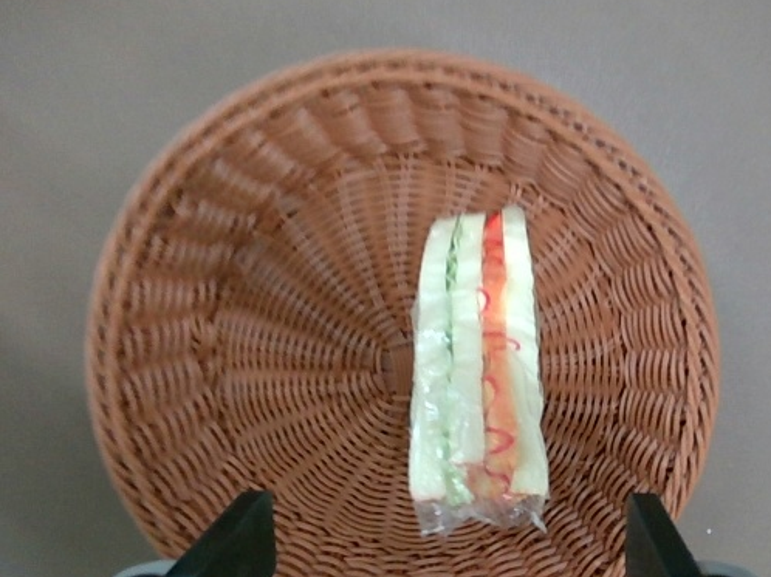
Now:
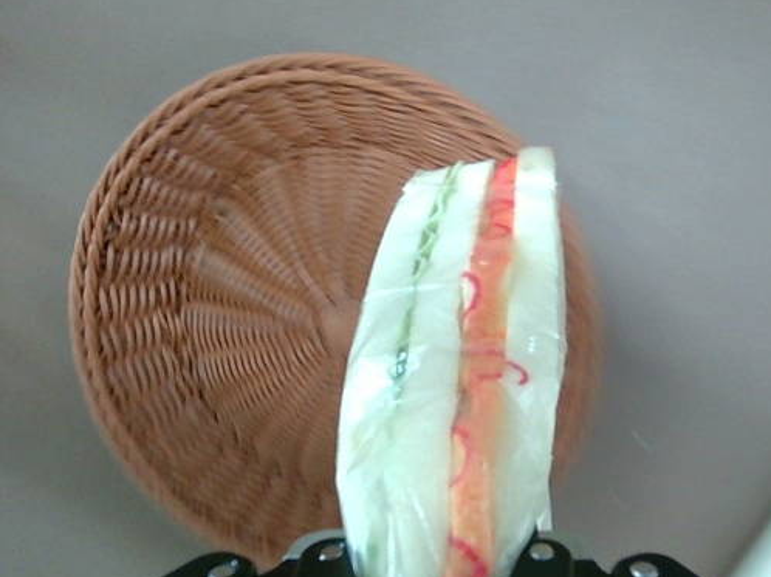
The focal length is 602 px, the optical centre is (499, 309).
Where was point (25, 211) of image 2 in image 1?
[38, 170]
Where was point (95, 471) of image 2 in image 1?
[62, 489]
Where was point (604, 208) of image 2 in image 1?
[715, 275]
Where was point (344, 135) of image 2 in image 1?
[453, 150]
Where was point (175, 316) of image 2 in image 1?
[207, 322]
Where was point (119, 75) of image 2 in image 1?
[191, 34]
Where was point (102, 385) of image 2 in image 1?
[115, 397]
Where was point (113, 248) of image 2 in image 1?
[161, 235]
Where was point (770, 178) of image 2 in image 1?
out of view
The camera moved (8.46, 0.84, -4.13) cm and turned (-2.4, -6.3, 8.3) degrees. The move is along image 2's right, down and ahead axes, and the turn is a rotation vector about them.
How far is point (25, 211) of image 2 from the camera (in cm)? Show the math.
Same point in image 1: (38, 170)
Lens distortion: small
Corrected for the turn = (38, 170) rotated by (2.4, 6.3, -8.3) degrees = (117, 214)
Shift in x = 117 - 25 = 92 px
Pixels from centre = 117 - 499 = -382 px
Depth = (focal length · move right - pixels from centre · move ahead) / shift = (602 · 8.46 - (-382) · (-4.13)) / 92 = (5092.92 - 1577.66) / 92 = 3515.26 / 92 = 38.2 cm
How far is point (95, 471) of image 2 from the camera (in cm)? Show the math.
Same point in image 1: (62, 489)
Lens distortion: small
Corrected for the turn = (62, 489) rotated by (2.4, 6.3, -8.3) degrees = (186, 503)
Shift in x = 186 - 95 = 91 px
Pixels from centre = 186 - 499 = -313 px
Depth = (focal length · move right - pixels from centre · move ahead) / shift = (602 · 8.46 - (-313) · (-4.13)) / 91 = (5092.92 - 1292.69) / 91 = 3800.23 / 91 = 41.8 cm
